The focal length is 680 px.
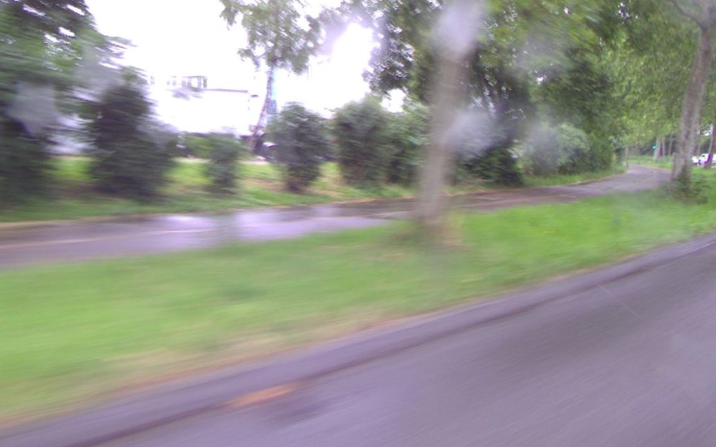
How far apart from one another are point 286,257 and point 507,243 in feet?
11.4

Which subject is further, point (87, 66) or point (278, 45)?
point (278, 45)

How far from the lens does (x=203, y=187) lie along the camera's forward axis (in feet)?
53.4

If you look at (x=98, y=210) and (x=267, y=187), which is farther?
(x=267, y=187)

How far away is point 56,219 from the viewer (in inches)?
448

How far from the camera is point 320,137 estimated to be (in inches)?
723

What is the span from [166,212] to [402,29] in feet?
62.0

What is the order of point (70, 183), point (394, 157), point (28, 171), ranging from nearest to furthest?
point (28, 171)
point (70, 183)
point (394, 157)

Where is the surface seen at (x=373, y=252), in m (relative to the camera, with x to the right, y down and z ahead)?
(0.19, 0.37, 9.65)

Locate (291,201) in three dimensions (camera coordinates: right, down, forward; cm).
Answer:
(-163, -52, 1660)

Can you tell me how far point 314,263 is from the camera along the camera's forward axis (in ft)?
28.1

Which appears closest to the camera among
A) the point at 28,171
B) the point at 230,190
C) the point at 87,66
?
the point at 28,171

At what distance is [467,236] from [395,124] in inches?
455

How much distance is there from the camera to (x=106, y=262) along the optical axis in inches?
301

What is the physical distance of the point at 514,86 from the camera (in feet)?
102

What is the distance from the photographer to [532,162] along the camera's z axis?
112ft

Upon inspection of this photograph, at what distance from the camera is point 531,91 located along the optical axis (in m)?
27.1

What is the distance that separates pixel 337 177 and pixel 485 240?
379 inches

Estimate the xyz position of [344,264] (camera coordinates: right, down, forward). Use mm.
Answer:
(-179, 466, 8314)

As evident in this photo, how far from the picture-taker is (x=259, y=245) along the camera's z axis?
9.48 metres

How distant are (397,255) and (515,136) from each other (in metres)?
21.2

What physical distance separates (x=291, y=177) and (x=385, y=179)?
4794 mm

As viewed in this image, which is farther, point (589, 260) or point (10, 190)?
point (10, 190)
